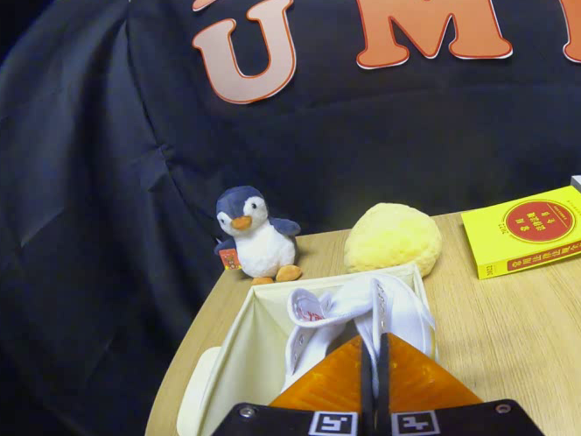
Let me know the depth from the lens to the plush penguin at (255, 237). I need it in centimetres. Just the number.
53.5
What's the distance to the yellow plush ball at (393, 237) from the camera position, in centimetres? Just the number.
39.1
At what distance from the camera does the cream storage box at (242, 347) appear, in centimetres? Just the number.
25.8
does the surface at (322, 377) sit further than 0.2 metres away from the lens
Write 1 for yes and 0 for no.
0
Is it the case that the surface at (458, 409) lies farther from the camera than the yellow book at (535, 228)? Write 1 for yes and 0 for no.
0
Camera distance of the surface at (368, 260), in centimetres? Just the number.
40.0
